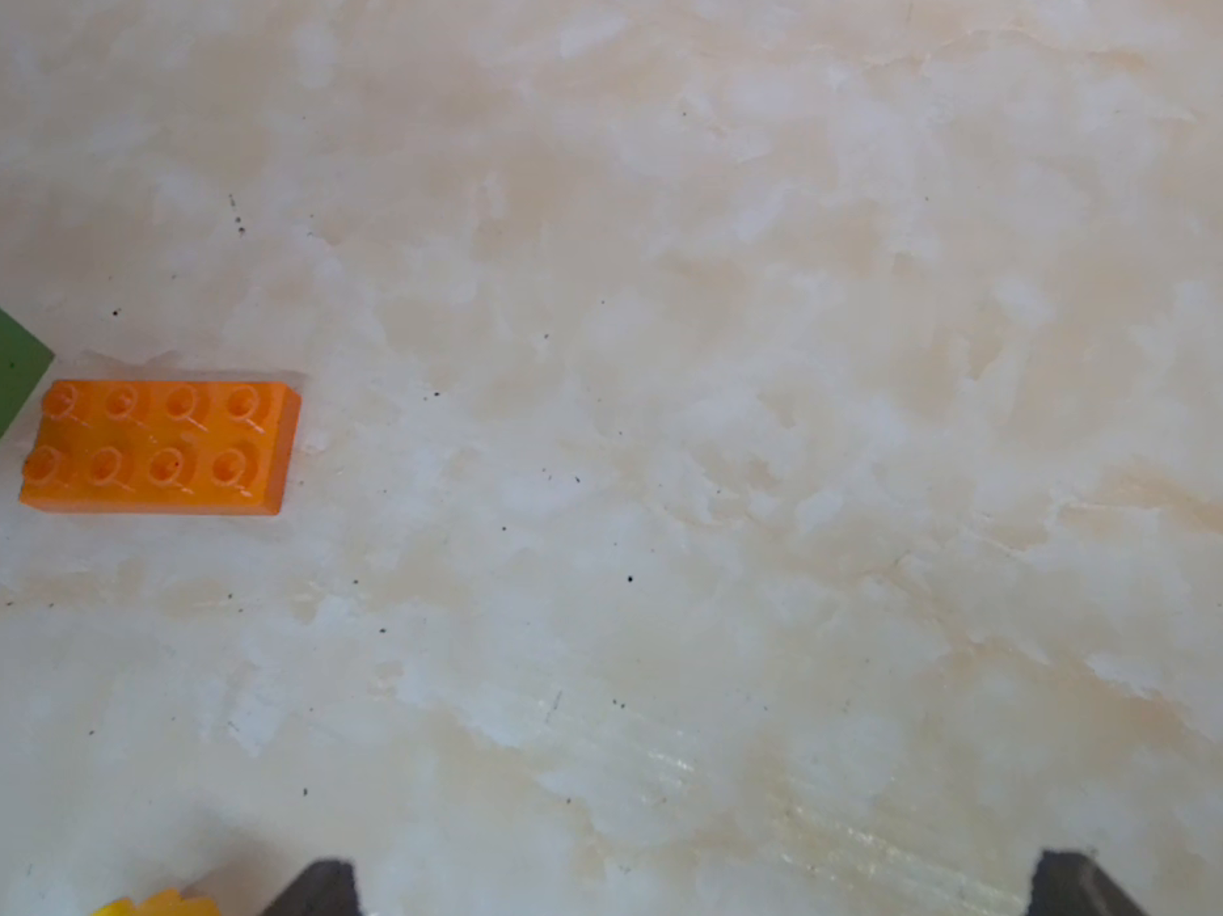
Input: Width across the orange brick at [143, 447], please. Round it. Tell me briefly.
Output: The physical width of the orange brick at [143, 447] comes out to 3cm.
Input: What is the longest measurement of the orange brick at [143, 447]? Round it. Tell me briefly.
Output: Judging from the image, the orange brick at [143, 447] is about 7cm long.
